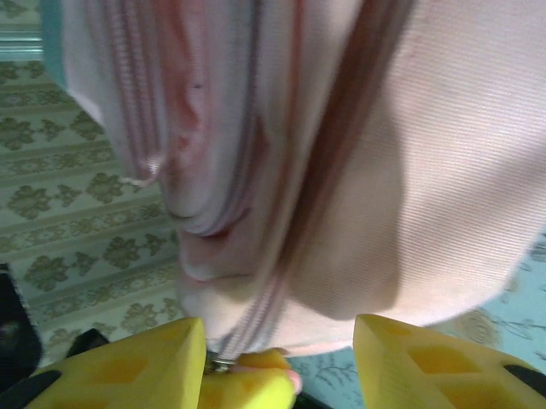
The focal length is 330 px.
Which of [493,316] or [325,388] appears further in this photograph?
[325,388]

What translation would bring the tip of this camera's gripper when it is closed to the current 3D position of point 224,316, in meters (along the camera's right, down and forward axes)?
(-0.018, 0.002, 0.018)

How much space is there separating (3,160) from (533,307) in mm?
814

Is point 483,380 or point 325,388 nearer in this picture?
point 483,380

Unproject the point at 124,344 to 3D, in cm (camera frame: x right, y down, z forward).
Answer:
(-3.4, 3.1, 7.4)

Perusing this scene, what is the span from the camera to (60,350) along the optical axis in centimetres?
60.7

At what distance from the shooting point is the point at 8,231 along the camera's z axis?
2.014 feet

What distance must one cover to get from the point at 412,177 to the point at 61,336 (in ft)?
2.38

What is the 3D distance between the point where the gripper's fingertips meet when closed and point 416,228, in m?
0.05

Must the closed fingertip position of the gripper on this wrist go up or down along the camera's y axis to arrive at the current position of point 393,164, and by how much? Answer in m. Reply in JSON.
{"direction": "up", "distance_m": 0.046}

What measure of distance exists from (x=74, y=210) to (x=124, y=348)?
700 mm

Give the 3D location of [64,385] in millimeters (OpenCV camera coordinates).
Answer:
(-38, 33, 59)

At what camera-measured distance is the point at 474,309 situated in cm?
18.5

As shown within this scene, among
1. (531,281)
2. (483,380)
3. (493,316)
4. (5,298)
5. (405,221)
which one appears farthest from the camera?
(493,316)

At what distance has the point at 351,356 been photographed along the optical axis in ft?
1.01

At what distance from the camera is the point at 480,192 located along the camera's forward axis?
91mm

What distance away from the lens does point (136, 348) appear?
0.07 meters

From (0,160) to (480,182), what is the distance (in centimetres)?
80.0

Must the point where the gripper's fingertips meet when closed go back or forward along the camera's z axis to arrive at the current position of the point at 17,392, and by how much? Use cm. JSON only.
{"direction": "back", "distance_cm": 3.5}

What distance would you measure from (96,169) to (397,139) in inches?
29.12

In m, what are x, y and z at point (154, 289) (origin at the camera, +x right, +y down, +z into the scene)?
(-0.253, 0.178, 0.695)

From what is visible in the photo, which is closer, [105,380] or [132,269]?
[105,380]

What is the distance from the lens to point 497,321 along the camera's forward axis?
17.5 cm

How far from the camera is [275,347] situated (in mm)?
127

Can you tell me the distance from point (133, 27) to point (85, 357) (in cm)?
8.6

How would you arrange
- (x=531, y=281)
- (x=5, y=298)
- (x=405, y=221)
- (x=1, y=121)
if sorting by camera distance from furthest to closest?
(x=1, y=121) > (x=531, y=281) > (x=5, y=298) > (x=405, y=221)

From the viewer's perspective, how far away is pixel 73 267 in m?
0.65
